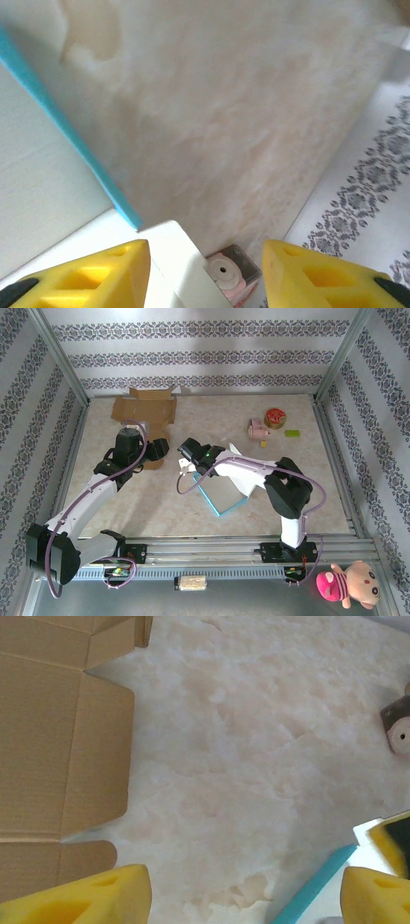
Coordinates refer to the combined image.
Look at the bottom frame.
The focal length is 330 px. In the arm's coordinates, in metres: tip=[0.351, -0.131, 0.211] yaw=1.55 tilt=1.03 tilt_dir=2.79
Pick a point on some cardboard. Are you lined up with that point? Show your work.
Cardboard: pixel (38, 725)
Spot straight below the gripper: (119, 914)
Gap right in the image ≈ -0.089 m
Gap up in the image ≈ 0.136 m
Image right, in the arm's axes = (cos(yaw), sin(yaw)) = (cos(1.55), sin(1.55)) = (0.021, 1.000)
Image up, in the arm's axes = (-sin(yaw), cos(yaw)) = (-1.000, 0.021)
Move = gap right × image right + gap up × image up = -0.089 × (0.021, 1.000) + 0.136 × (-1.000, 0.021) = (-0.138, -0.086) m
Goal = tip + move = (0.351, -0.131) + (-0.138, -0.086) = (0.213, -0.217) m
Distance to move = √((-0.138)² + (-0.086)²) = 0.163 m
Lined up (within 0.02 m)? 0.163 ≥ 0.02, so no
